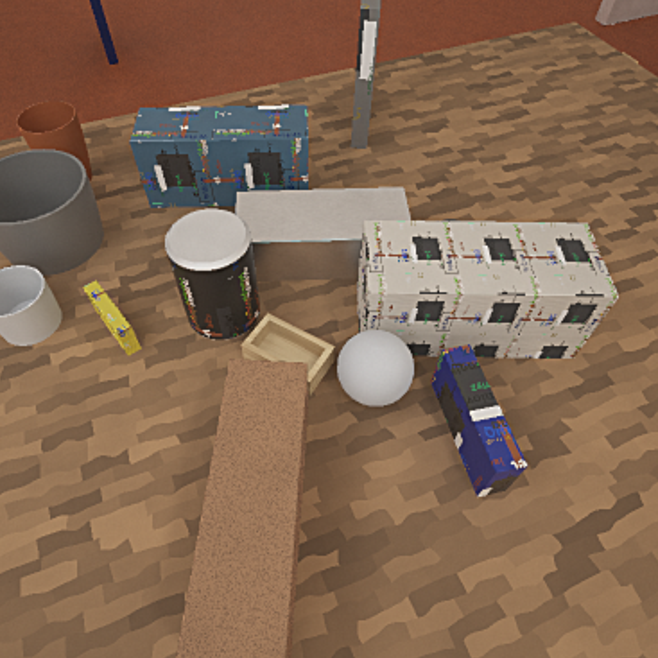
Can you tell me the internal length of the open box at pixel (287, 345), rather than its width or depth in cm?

6 cm

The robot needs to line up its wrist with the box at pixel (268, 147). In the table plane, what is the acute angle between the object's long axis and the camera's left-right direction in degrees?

3°

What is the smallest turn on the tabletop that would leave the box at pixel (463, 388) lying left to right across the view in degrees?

77°

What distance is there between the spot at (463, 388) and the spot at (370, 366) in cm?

8 cm

